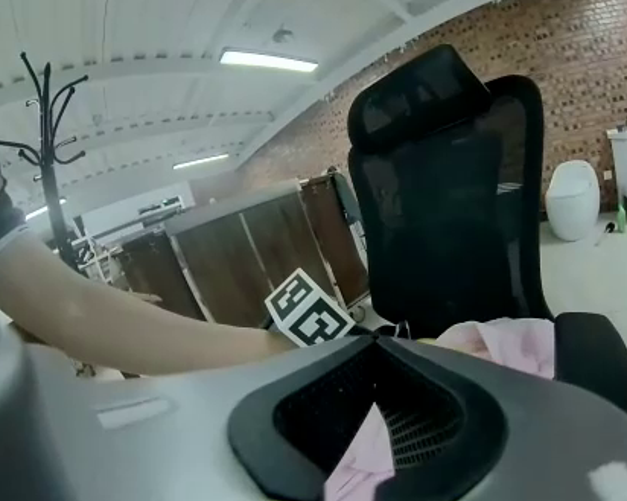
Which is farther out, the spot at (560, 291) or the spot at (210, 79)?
The spot at (210, 79).
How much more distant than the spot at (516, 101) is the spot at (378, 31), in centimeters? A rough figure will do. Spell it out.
One hundred eighty-one centimetres.
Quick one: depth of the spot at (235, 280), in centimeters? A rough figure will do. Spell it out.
One hundred twenty-two centimetres.
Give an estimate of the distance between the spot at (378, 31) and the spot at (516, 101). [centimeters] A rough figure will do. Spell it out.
Three hundred seven centimetres.
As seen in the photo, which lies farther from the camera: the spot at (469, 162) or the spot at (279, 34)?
The spot at (279, 34).
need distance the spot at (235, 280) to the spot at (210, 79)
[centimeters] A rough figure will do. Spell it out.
Two hundred eighty-seven centimetres.
